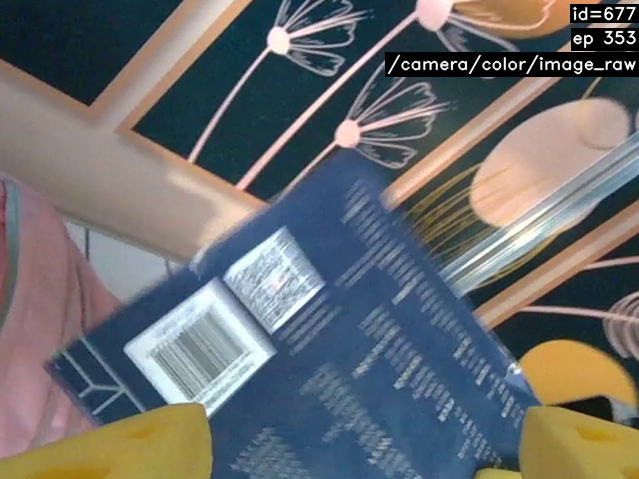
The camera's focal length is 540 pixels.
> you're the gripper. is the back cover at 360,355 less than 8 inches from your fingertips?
Yep.
